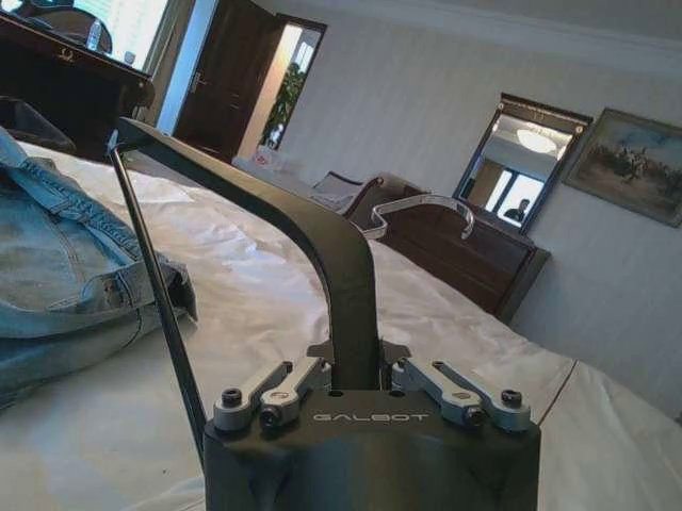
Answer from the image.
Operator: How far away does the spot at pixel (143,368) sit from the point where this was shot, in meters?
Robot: Looks like 0.50m.
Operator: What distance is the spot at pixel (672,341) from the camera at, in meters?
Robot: 2.73m, roughly.
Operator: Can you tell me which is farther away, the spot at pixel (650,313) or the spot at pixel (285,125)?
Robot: The spot at pixel (285,125), I'd say.
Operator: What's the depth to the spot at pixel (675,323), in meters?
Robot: 2.73m from the camera.
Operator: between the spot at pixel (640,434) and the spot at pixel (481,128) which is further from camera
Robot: The spot at pixel (481,128), by depth.
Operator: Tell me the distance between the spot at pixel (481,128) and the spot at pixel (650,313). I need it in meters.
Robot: It comes to 1.91m.
